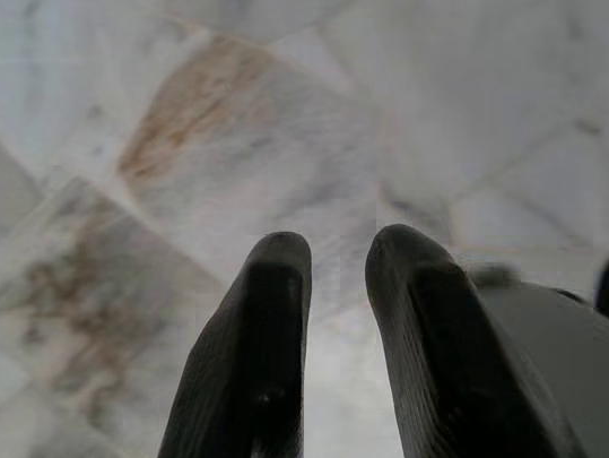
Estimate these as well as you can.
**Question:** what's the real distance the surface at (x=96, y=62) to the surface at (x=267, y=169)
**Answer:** Approximately 37.4 cm.

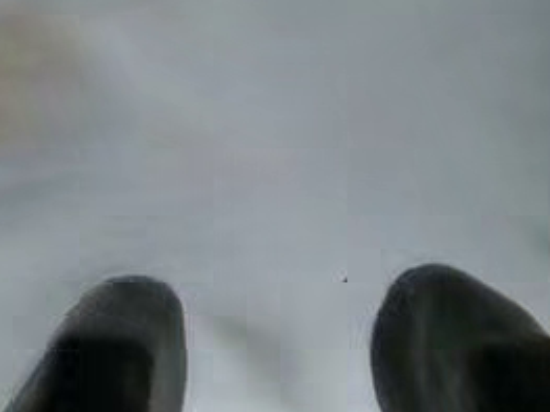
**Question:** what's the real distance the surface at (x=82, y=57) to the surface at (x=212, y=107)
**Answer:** Approximately 13.2 cm.

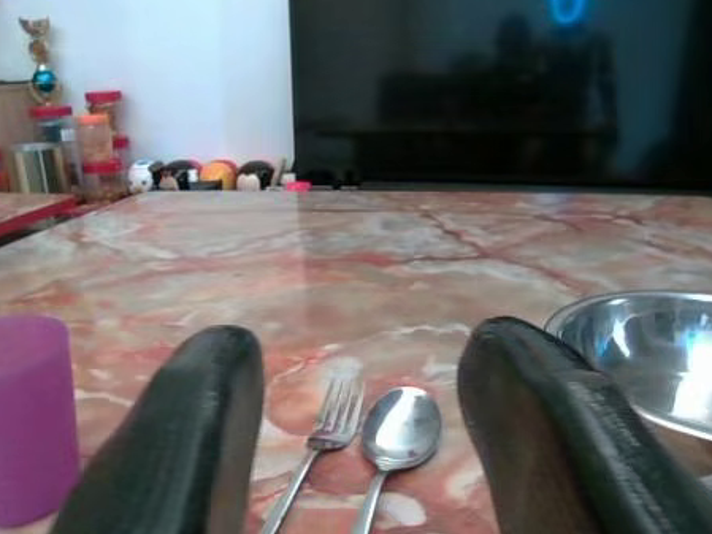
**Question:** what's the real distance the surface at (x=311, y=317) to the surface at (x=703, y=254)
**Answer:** Approximately 42.1 cm.

